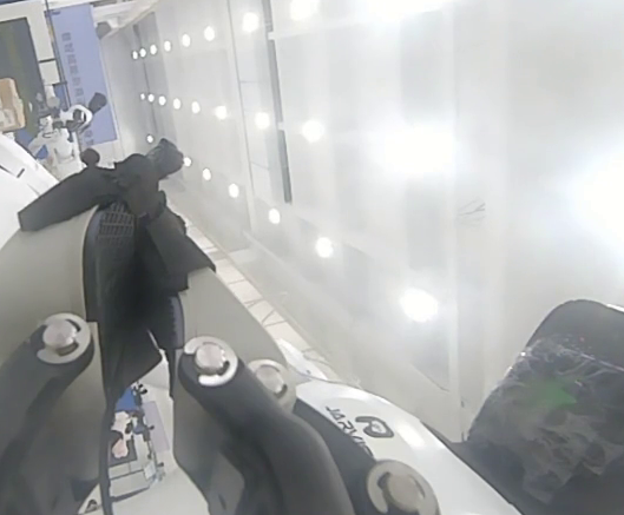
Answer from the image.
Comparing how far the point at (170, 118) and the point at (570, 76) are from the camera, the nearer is the point at (570, 76).
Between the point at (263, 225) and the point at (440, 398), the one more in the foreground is the point at (440, 398).
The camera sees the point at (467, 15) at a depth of 4.90 meters.
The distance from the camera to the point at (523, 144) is 4.76 meters.
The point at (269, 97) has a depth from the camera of 6.99 meters.
